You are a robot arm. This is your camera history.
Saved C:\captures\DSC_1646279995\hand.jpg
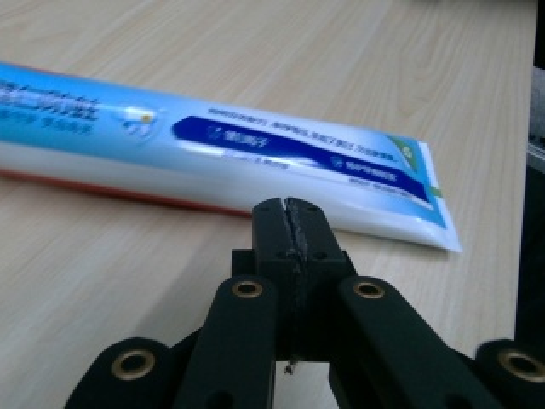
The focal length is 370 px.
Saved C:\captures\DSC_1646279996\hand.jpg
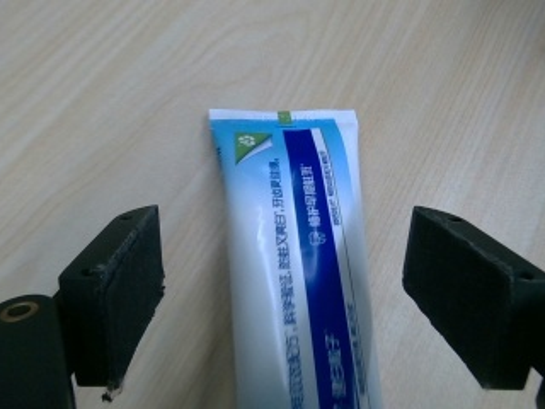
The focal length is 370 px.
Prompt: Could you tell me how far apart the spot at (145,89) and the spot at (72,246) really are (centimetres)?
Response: 7.0 centimeters.

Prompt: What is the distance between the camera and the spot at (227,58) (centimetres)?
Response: 16.2 centimeters.

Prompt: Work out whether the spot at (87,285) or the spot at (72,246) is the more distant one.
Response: The spot at (72,246).

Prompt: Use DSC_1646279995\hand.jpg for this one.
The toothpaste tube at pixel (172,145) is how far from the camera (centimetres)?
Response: 12.2 centimeters.

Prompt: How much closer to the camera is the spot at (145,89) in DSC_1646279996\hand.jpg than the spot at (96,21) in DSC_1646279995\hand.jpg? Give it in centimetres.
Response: 3.8 centimeters.

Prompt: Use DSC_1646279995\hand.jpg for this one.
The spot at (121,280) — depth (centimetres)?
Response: 12.3 centimeters.

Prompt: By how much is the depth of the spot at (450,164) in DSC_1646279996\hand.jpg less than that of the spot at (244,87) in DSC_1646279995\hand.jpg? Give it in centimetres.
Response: 3.1 centimeters.

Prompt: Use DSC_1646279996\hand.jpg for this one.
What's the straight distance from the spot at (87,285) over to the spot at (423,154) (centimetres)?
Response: 13.9 centimeters.

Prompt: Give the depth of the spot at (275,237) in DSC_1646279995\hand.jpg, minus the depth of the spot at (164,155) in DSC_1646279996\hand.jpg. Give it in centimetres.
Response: -5.7 centimeters.

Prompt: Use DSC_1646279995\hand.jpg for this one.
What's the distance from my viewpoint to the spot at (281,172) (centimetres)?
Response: 13.4 centimeters.

